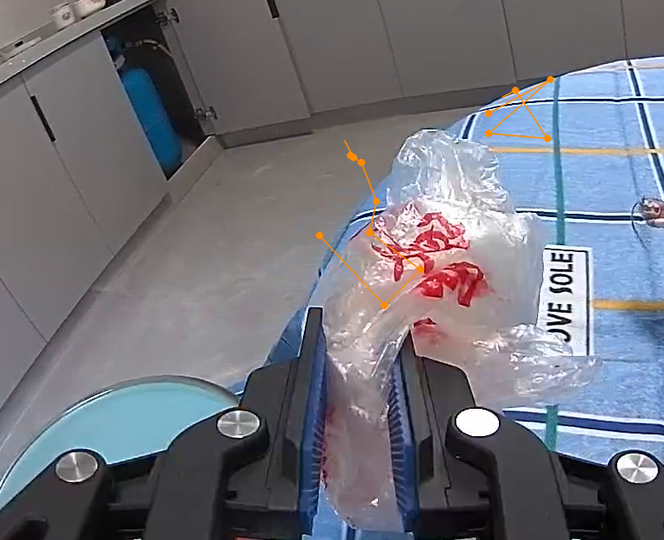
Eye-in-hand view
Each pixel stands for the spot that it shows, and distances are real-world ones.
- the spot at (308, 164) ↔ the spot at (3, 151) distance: 1.08 meters
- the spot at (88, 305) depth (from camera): 1.56 meters
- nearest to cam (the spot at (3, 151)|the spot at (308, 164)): the spot at (3, 151)
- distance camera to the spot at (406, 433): 0.08 meters
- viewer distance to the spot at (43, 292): 1.34 meters
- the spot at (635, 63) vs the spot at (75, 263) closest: the spot at (635, 63)
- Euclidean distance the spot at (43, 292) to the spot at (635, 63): 1.47 meters
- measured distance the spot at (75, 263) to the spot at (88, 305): 0.17 meters
